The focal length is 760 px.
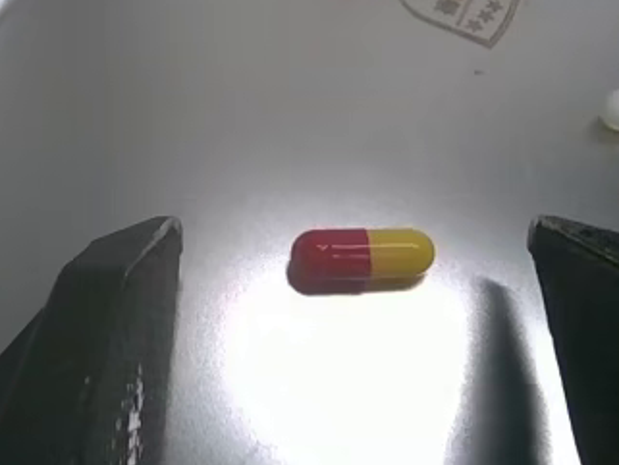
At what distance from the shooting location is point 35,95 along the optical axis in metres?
0.122

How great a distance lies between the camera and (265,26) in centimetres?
13.3

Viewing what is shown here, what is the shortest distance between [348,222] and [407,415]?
0.097 ft

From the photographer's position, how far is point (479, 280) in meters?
0.114

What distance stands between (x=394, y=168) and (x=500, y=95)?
2.5cm

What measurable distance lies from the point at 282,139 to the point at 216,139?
1.1 centimetres

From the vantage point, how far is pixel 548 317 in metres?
0.106

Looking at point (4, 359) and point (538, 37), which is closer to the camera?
point (4, 359)

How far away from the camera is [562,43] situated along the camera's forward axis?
0.449 feet

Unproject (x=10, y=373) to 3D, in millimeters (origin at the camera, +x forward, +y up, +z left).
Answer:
(76, -14, 30)

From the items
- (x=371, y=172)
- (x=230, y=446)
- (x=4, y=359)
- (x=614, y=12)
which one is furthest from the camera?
(x=614, y=12)

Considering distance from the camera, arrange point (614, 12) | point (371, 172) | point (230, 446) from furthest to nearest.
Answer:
point (614, 12) > point (371, 172) > point (230, 446)

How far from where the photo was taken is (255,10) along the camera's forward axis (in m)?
0.134

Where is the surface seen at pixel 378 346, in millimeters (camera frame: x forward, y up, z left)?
(108, -16, -10)

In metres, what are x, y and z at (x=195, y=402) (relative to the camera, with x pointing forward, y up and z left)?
(0.103, -0.022, 0.015)

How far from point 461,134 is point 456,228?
0.059ft

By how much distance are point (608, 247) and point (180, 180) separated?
6.2 cm

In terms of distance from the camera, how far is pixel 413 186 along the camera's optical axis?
4.75 inches

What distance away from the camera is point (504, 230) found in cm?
11.8

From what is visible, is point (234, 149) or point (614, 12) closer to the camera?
point (234, 149)

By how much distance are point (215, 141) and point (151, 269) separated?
29 mm

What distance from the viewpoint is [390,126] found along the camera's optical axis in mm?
125
